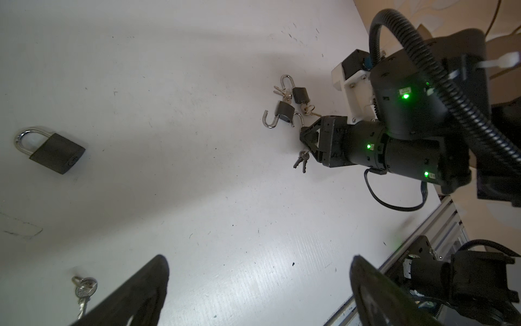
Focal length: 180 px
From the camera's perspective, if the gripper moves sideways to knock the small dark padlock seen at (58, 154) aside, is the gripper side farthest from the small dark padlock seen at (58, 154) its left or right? Right
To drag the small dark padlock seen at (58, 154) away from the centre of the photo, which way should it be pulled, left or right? Left
